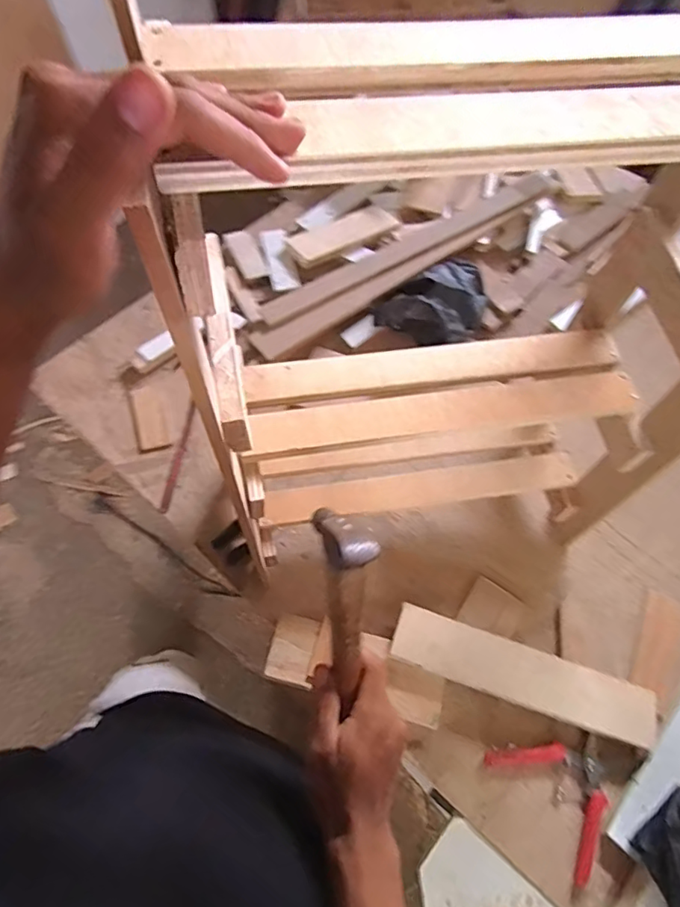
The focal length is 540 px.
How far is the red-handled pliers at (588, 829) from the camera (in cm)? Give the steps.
Edge pixels: (488, 749), (586, 888)
Physical size across the line of sight ~ 19.8 cm
Size in the image = sqrt((586 - 488)**2 + (888 - 749)**2) = 170 px
Distance = focal length * physical size / size in the image = 540 * 19.8 / 170 = 62.9 cm
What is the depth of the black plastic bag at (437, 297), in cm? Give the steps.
Edge pixels: (374, 308), (486, 308)
Physical size across the line of sight ~ 18.7 cm
Size in the image = 486 - 374 = 112 px
Distance = focal length * physical size / size in the image = 540 * 18.7 / 112 = 90.2 cm
